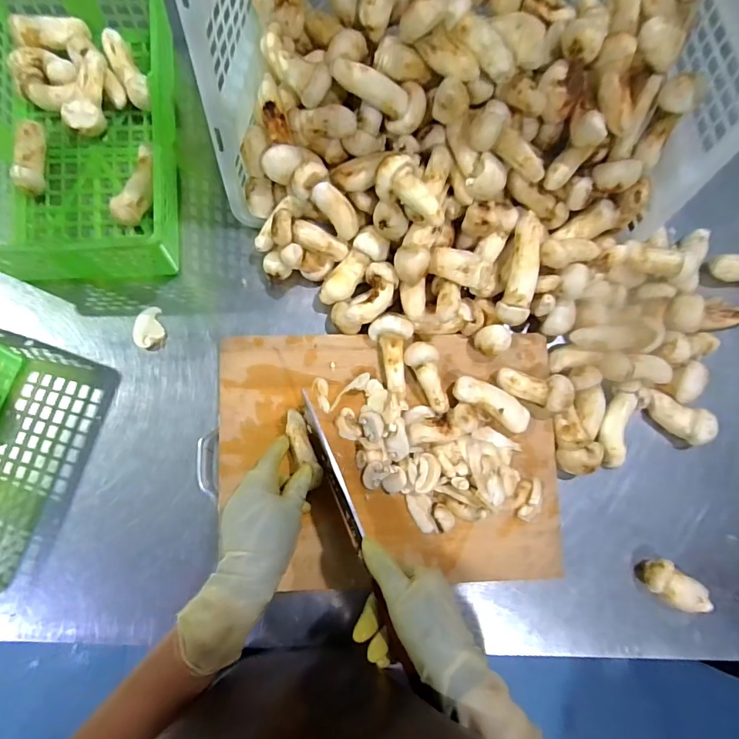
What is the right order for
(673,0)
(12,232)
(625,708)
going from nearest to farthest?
(673,0) → (12,232) → (625,708)

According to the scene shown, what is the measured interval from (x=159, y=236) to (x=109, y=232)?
5.61 inches

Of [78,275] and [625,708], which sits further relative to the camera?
[625,708]

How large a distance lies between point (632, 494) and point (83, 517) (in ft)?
2.06

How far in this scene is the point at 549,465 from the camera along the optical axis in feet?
1.66

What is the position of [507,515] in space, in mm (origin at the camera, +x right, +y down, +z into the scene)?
(153, 166, 486)

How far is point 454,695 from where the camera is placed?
30.2 cm

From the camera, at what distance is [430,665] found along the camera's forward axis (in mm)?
317

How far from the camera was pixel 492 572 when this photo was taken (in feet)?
1.56

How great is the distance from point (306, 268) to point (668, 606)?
22.29 inches

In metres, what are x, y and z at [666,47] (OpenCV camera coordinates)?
(0.273, -0.291, 0.462)

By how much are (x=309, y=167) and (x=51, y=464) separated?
1.358 feet

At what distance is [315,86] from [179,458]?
39.6cm

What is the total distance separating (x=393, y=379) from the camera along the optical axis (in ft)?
1.62

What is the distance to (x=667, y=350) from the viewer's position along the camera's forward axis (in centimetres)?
53.1

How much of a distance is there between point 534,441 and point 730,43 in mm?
399

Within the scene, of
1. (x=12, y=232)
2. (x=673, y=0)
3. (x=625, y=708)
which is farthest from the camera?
(x=625, y=708)

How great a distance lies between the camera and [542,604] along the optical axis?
1.616 ft

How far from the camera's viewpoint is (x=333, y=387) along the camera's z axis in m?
0.51

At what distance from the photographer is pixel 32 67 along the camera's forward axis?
1.792ft

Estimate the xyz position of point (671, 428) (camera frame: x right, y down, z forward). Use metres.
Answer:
(0.354, 0.075, 0.532)

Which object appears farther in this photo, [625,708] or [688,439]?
[625,708]
